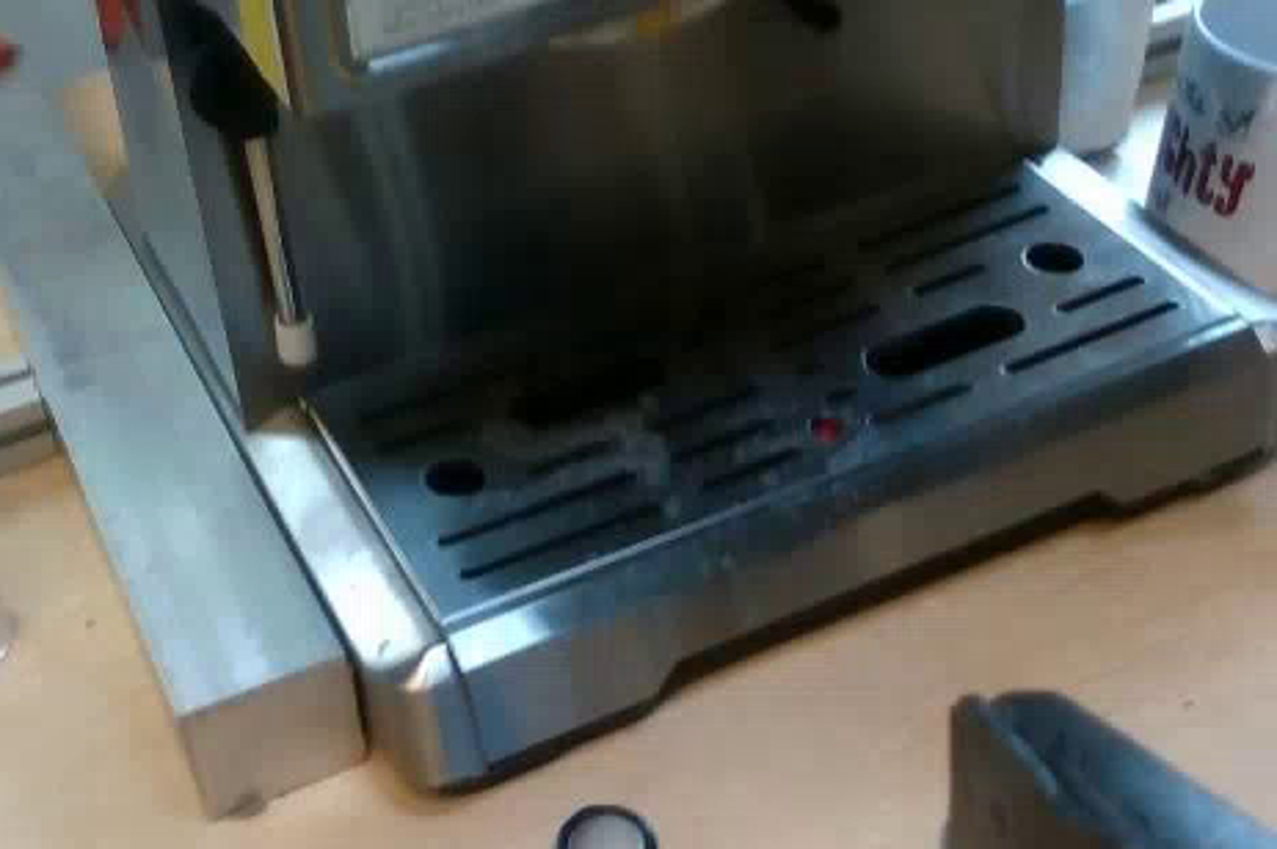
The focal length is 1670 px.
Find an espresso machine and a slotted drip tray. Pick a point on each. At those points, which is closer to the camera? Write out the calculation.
Espresso machine: at (630, 268), depth ≈ 57.2 cm
Slotted drip tray: at (525, 467), depth ≈ 51.4 cm
Comparison: 51.4 < 57.2
Closer to the camera: slotted drip tray
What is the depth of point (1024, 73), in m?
0.594
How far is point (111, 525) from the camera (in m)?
0.520
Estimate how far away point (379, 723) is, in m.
0.481
